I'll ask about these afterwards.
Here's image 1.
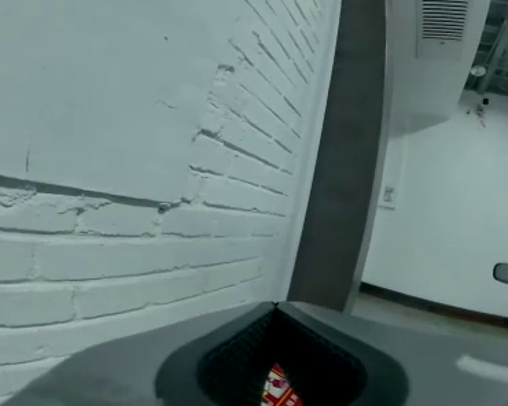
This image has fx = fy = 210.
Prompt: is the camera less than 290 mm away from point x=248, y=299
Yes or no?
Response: No

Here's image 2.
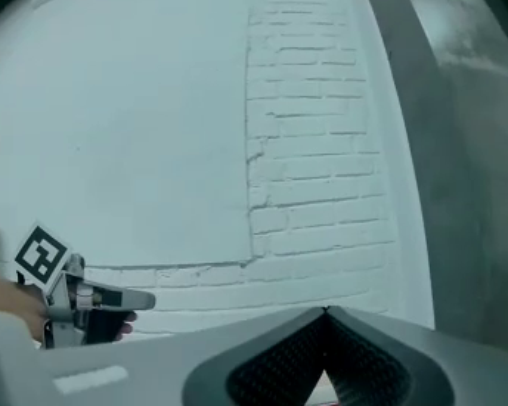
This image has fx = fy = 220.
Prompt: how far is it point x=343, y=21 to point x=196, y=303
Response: 1011 mm

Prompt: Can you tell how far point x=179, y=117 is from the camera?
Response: 654 mm

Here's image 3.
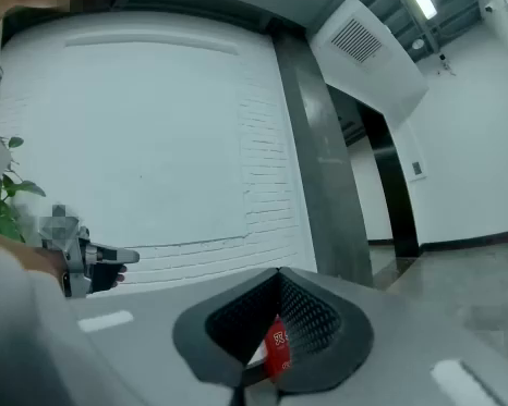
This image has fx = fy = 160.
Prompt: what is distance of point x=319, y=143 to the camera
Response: 1040 mm

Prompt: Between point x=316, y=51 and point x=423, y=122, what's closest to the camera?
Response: Point x=316, y=51

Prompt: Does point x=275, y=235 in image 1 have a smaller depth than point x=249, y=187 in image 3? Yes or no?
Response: Yes

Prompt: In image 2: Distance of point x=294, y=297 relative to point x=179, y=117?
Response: 592 mm

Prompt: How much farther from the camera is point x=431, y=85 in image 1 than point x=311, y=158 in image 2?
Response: 1046 mm

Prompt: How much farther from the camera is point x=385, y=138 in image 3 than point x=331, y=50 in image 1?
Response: 1490 mm

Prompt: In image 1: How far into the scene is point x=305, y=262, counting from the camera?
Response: 658 mm

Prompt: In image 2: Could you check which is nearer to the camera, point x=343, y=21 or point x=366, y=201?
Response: Point x=366, y=201

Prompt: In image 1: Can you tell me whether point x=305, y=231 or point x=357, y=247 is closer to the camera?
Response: Point x=357, y=247

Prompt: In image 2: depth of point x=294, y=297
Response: 533 mm

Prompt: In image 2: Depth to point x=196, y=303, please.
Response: 579 mm

